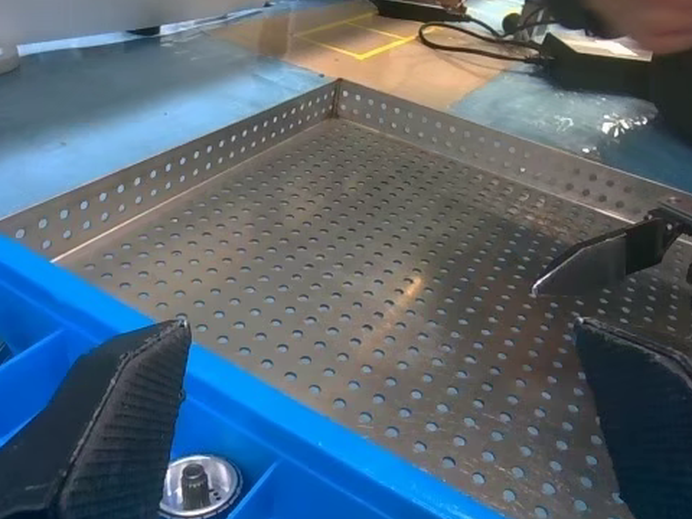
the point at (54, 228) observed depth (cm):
33
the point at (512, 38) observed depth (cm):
98
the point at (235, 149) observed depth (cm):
46
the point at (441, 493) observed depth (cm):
18
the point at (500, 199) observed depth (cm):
49
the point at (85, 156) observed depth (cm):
45
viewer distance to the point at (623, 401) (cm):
9
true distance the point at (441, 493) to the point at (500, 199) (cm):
35
